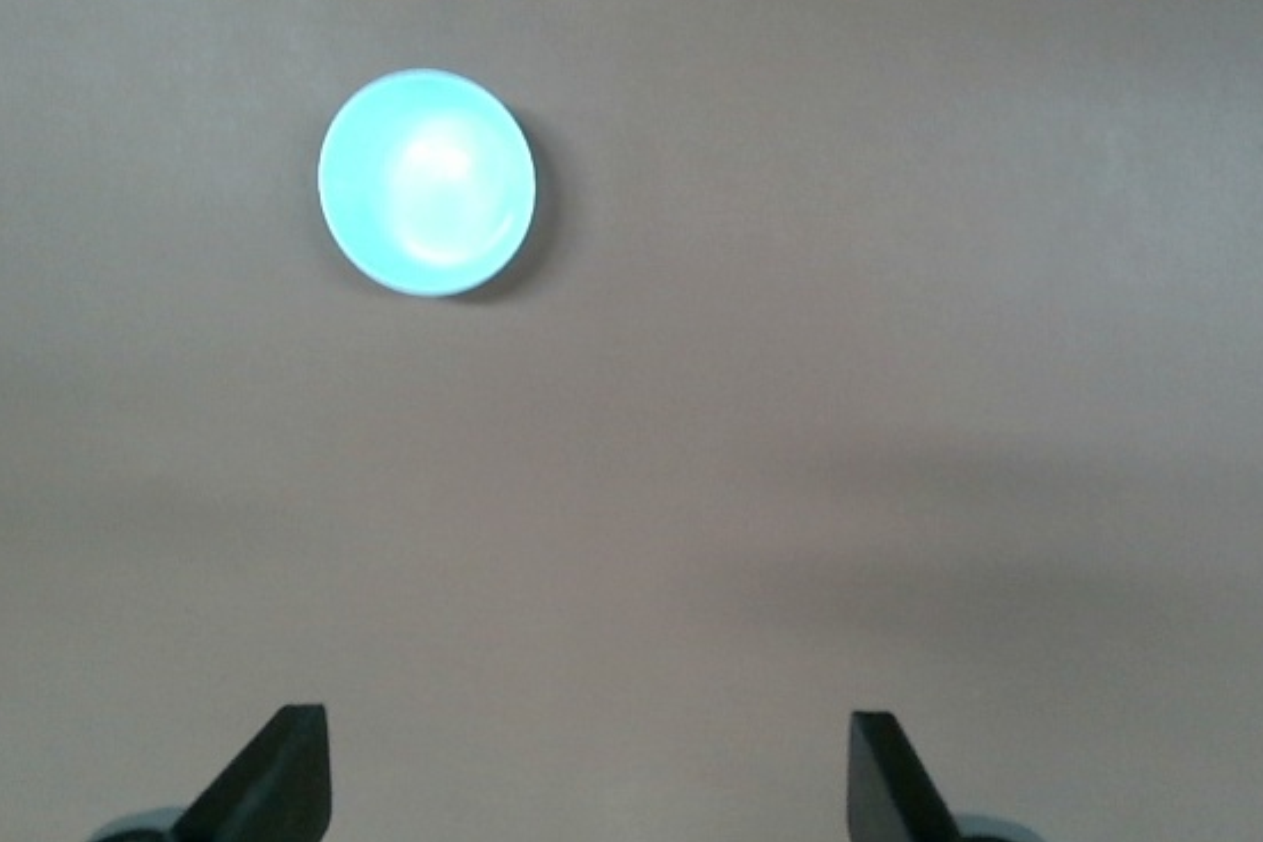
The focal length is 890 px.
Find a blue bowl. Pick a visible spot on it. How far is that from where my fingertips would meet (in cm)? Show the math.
Where the fingertips would meet: pixel (597, 730), depth ≈ 16.4 cm
Blue bowl: pixel (426, 181), depth ≈ 52.4 cm
Forward = object depth - fingertip depth = 52.4 - 16.4 = 36.0 cm
Right of the fingertips ≈ -12.5 cm
Down from the fingertips ≈ -19.4 cm
Straight-line distance = √(forward² + right² + down²) = √(36.0² + (-12.5)² + (-19.4)²) = 42.8 cm
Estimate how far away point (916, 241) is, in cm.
53.3
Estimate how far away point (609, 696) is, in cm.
58.2
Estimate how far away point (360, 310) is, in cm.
54.0
